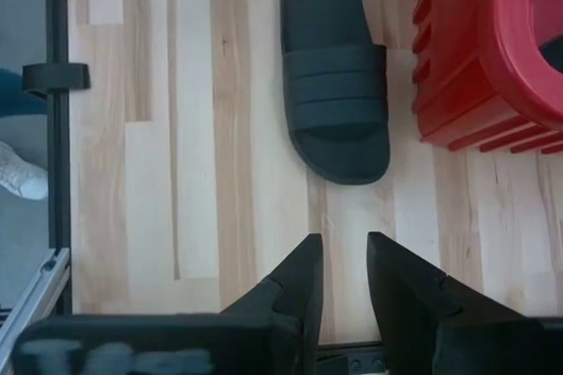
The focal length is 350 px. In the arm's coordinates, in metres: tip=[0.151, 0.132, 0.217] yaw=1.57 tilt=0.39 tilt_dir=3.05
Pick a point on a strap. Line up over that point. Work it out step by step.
Strap: pixel (50, 78)
Going straight down, the gripper lands at: (314, 211)
Error right in the image ~ -0.258 m
Error up in the image ~ 0.128 m
Image right, in the arm's axes = (cos(yaw), sin(yaw)) = (cos(1.57), sin(1.57)) = (0.001, 1.000)
Image up, in the arm's axes = (-sin(yaw), cos(yaw)) = (-1.000, 0.001)
Move = error right * image right + error up * image up = -0.258 * (0.001, 1.000) + 0.128 * (-1.000, 0.001) = (-0.128, -0.258) m
Goal = tip + move = (0.151, 0.132) + (-0.128, -0.258) = (0.023, -0.126) m
Length of the move = sqrt((-0.128)**2 + (-0.258)**2) = 0.288 m
Lined up already (within 0.02 m)? 0.288 >= 0.02, so no
